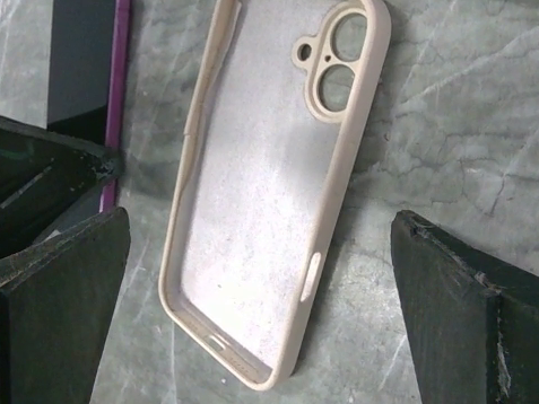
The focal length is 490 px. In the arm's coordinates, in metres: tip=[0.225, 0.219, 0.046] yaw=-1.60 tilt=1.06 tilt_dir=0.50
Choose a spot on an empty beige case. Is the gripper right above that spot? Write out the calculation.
Empty beige case: at (271, 172)
Spot straight below the gripper: (315, 211)
Error right in the image ≈ -0.024 m
Error up in the image ≈ 0.012 m
Image right, in the arm's axes = (cos(yaw), sin(yaw)) = (cos(-1.60), sin(-1.60)) = (-0.029, -1.000)
Image up, in the arm's axes = (-sin(yaw), cos(yaw)) = (1.000, -0.029)
Move = error right × image right + error up × image up = -0.024 × (-0.029, -1.000) + 0.012 × (1.000, -0.029) = (0.013, 0.024) m
Goal = tip + move = (0.225, 0.219) + (0.013, 0.024) = (0.238, 0.243) m
Length of the move = √(0.013² + 0.024²) = 0.027 m
Lined up (within 0.02 m)? 0.027 ≥ 0.02, so no
